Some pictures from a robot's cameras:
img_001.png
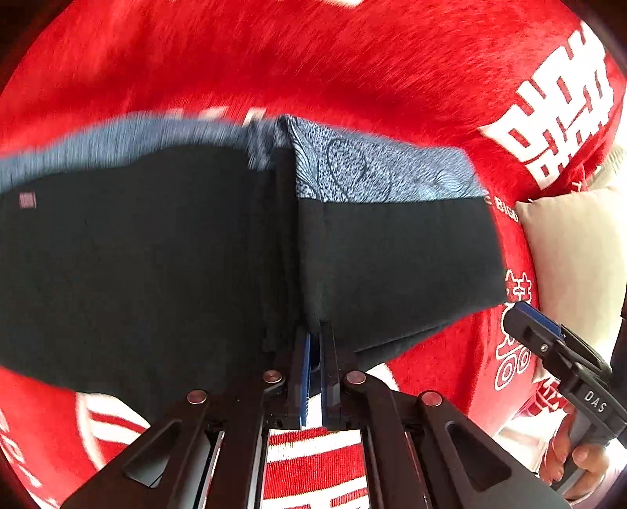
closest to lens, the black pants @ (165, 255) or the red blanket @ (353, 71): The black pants
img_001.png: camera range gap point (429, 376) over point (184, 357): 5.7 cm
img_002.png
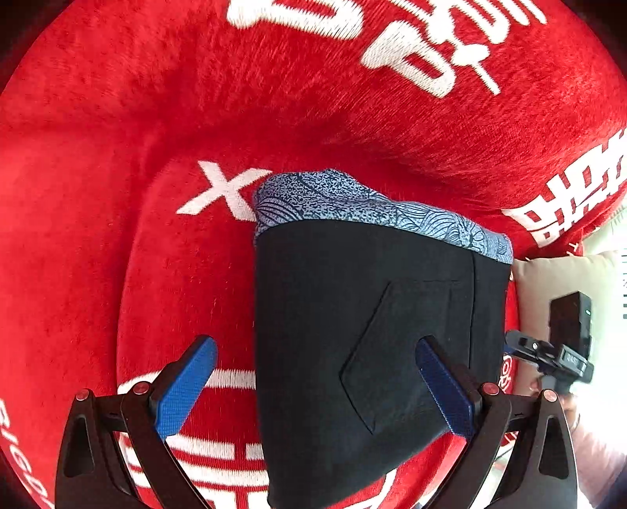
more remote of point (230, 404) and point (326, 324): Point (230, 404)
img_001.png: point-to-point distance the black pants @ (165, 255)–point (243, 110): 14.5 cm
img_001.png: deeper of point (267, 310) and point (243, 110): Point (243, 110)
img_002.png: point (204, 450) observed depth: 14.2 cm
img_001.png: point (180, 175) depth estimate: 12.6 cm
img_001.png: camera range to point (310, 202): 13.0 cm
